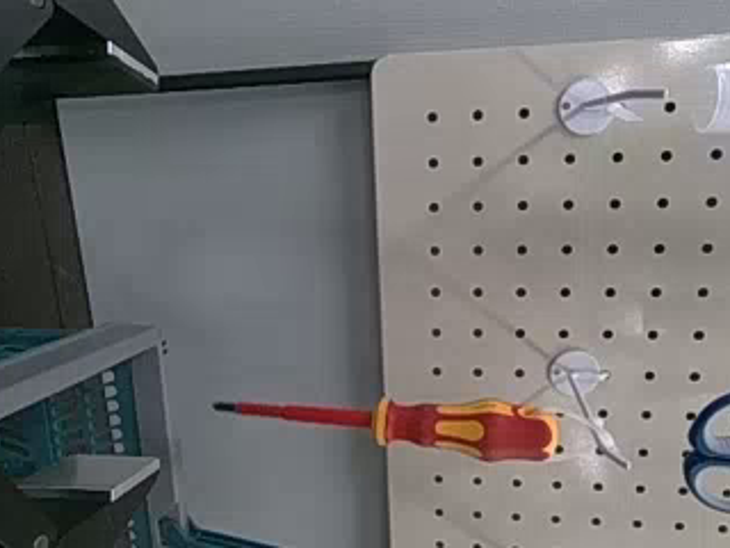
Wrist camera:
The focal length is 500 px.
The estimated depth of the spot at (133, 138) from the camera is 15.5 inches.
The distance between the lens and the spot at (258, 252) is 15.4 inches.
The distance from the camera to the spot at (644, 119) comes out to 11.4 inches.
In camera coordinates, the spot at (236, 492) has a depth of 17.5 inches.
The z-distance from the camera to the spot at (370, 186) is 14.2 inches.
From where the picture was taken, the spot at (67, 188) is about 16.5 inches away.
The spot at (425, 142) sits 12.6 inches from the camera.
